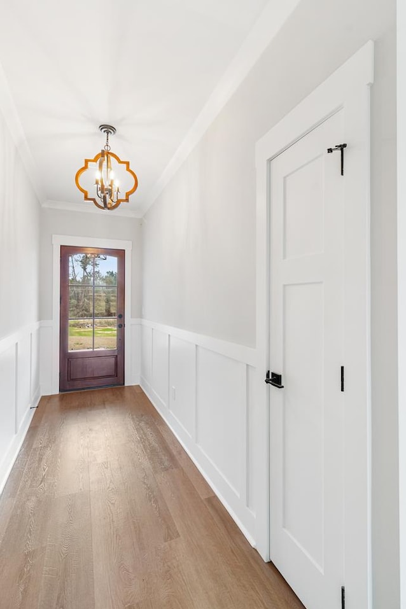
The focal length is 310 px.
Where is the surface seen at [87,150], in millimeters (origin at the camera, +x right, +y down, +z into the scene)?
(-1065, -1420, 2829)

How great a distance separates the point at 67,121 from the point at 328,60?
201cm

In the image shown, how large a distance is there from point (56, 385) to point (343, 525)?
159 inches

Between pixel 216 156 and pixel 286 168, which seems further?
pixel 216 156

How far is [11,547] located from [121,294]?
3315mm

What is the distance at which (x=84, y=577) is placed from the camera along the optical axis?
142 centimetres

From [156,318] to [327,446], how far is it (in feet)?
9.16

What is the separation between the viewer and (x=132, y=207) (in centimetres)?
443

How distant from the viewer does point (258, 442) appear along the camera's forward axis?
1.57 m

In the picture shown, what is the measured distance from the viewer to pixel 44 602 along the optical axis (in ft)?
4.29

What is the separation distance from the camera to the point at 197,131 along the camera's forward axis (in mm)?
2366

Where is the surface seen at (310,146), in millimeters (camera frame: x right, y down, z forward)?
(434, -641, 1242)

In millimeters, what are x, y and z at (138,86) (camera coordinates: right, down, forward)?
(-415, -1402, 1972)

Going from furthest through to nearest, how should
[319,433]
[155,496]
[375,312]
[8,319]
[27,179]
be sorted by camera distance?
[27,179] → [8,319] → [155,496] → [319,433] → [375,312]

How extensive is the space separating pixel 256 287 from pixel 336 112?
812 mm

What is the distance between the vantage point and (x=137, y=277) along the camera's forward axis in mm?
4645

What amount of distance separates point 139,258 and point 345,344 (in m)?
3.98

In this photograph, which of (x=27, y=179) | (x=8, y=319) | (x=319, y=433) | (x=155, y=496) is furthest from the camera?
(x=27, y=179)

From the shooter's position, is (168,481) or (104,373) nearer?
(168,481)

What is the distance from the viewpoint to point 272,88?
1.49 m

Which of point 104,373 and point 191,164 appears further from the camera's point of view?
point 104,373

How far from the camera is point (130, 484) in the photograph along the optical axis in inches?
84.0

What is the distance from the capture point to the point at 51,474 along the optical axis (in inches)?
89.2
